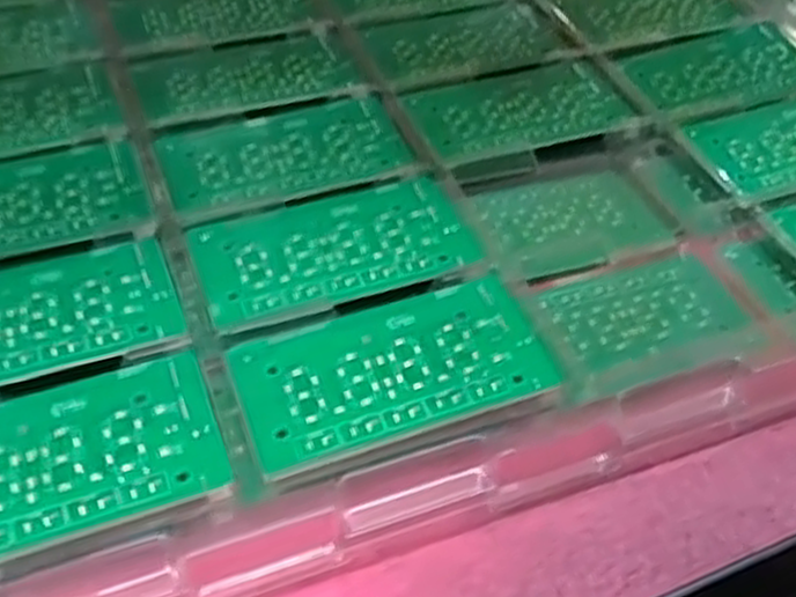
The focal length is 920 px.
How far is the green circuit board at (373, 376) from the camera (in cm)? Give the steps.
Edge pixels: (245, 417), (536, 331)
Real size ≈ 10.8 cm
Size in the image = √((536 - 245)² + (417 - 331)²) = 303 px
Depth = focal length · real size / size in the image = 920 · 10.8 / 303 = 32.8 cm
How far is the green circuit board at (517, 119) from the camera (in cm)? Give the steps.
Edge pixels: (422, 131), (616, 91)
Real size ≈ 9.8 cm
Size in the image = √((616 - 422)² + (131 - 91)²) = 198 px
Depth = focal length · real size / size in the image = 920 · 9.8 / 198 = 45.5 cm
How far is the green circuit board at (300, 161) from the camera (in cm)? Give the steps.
Edge pixels: (165, 180), (398, 131)
Real size ≈ 10.8 cm
Size in the image = √((398 - 165)² + (180 - 131)²) = 238 px
Depth = focal length · real size / size in the image = 920 · 10.8 / 238 = 41.7 cm
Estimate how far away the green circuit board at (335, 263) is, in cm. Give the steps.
Edge pixels: (201, 284), (463, 220)
Real size ≈ 10.8 cm
Size in the image = √((463 - 201)² + (284 - 220)²) = 270 px
Depth = focal length · real size / size in the image = 920 · 10.8 / 270 = 36.8 cm
